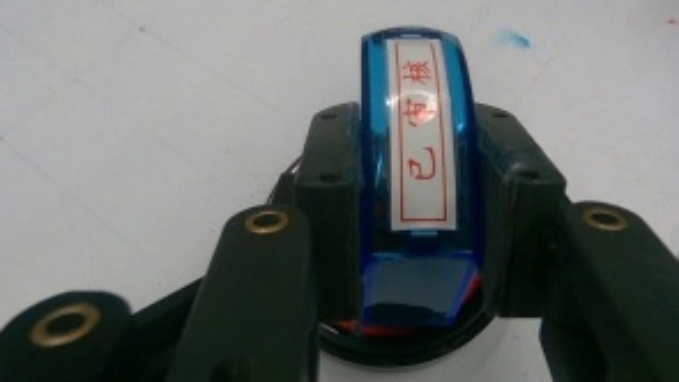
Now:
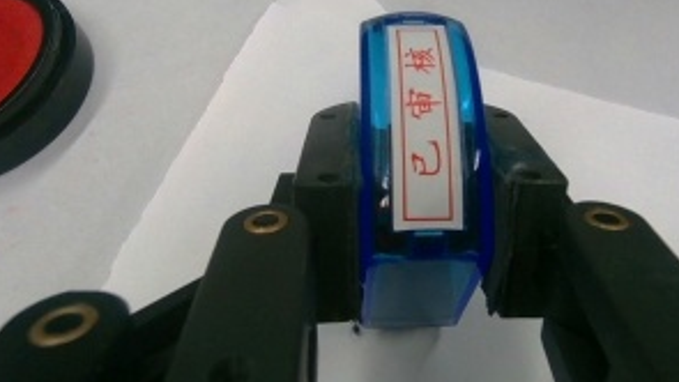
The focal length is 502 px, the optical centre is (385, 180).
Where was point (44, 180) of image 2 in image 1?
out of view
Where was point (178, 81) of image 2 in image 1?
hidden
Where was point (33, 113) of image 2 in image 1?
[486, 321]
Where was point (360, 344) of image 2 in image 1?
out of view
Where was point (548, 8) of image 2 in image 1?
out of view
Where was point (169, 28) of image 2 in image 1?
hidden
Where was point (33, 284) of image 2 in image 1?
out of view
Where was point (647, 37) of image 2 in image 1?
out of view
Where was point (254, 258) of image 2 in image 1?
on the gripper
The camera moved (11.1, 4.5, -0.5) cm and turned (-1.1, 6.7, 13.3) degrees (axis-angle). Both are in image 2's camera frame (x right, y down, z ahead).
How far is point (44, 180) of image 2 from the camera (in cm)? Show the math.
In image 1: out of view, so can't triangulate
Depth by eye ≈ 13.4 cm
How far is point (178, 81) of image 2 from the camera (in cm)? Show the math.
In image 1: hidden, so can't triangulate
Depth by eye ≈ 14.9 cm
